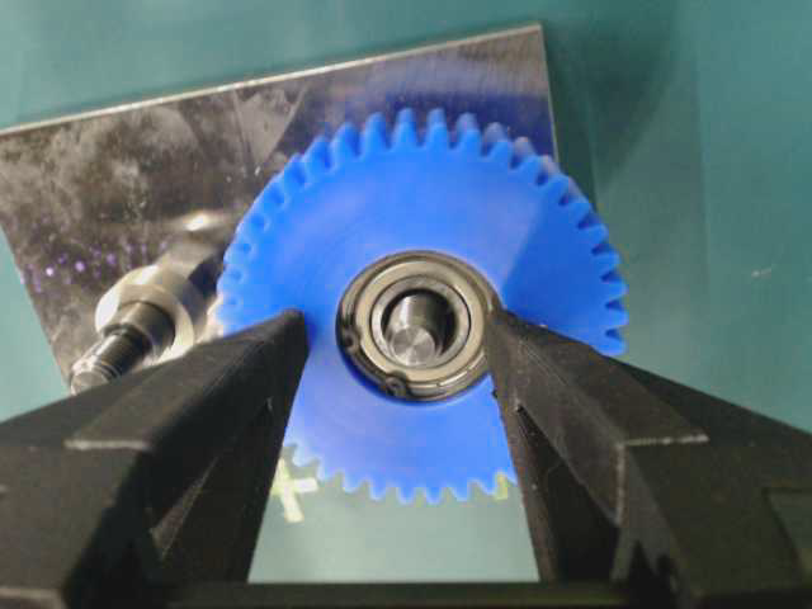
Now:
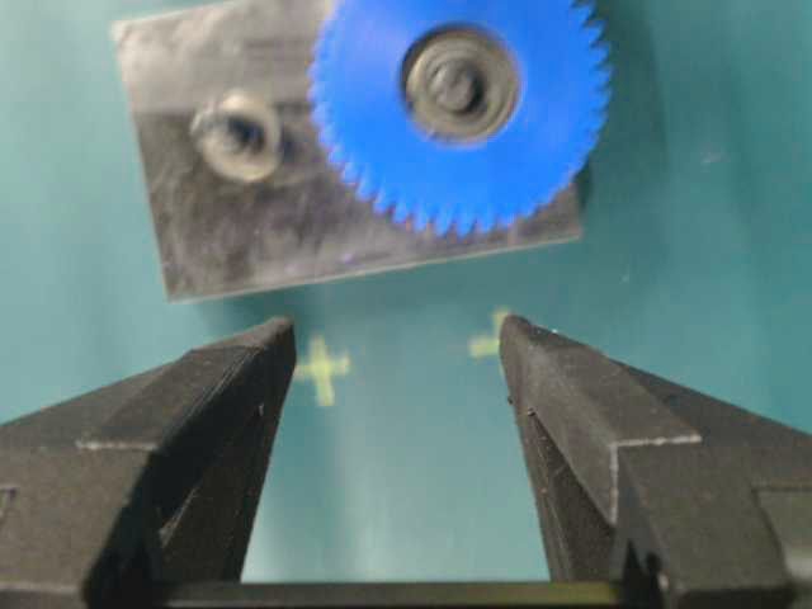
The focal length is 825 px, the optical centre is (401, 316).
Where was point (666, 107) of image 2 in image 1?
[705, 196]
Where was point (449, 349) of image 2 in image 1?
hidden
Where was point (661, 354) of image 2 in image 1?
hidden
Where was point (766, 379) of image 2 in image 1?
hidden
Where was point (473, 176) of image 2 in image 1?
[444, 437]
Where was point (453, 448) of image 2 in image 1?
[440, 559]
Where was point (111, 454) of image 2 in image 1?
on the gripper
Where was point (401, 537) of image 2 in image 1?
out of view
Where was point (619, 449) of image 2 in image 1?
on the gripper
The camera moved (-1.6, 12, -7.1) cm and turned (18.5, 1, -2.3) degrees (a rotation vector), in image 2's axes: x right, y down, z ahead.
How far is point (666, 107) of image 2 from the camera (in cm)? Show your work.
Match in image 1: (705, 196)
Lens distortion: small
With the camera's turn undone = (705, 196) rotated by (-18.5, -1, 2.3) degrees = (690, 477)
Parallax in y = 477 − 107 = 370 px
Pixels from centre = 477 − 316 = 161 px
Depth = (focal length × move down − pixels from centre × move ahead) / parallax = (825 × 12 − 161 × (-7.1)) / 370 = (9900 − (-1143.1)) / 370 = 11043.1 / 370 = 29.8 cm
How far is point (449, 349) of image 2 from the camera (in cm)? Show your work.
Match in image 1: hidden, so can't triangulate
Depth by eye ≈ 31.1 cm
